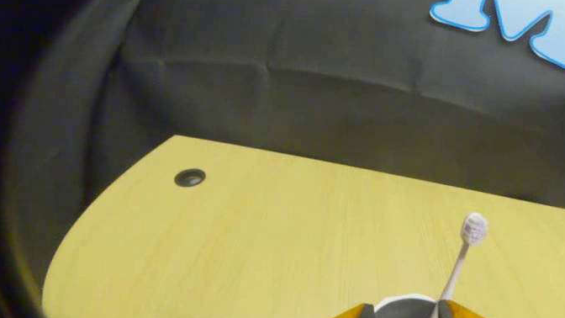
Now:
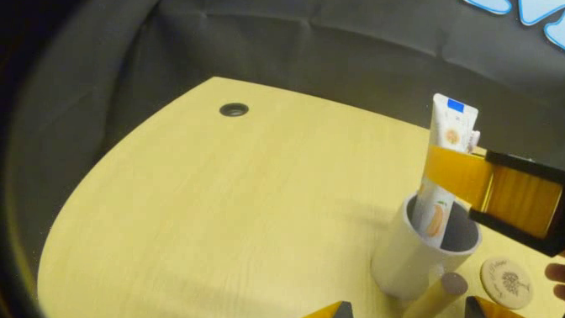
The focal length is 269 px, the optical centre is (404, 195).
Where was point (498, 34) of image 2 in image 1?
[478, 55]
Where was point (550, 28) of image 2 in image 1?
[536, 40]
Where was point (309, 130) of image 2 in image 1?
[269, 196]
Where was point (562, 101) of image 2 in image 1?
[559, 124]
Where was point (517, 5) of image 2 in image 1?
[495, 18]
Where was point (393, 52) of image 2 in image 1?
[360, 92]
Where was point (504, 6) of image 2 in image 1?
[482, 21]
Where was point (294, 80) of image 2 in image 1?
[257, 133]
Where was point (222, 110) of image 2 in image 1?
[178, 179]
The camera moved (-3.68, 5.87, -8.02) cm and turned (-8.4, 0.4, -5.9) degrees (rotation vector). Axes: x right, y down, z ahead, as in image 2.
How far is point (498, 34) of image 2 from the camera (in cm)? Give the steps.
Same point in image 1: (478, 55)
Lens distortion: too large to triangulate
Estimated depth ~ 50.8 cm
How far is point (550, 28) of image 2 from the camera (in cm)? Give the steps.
Same point in image 1: (536, 40)
Lens distortion: too large to triangulate
Estimated depth ~ 47.9 cm
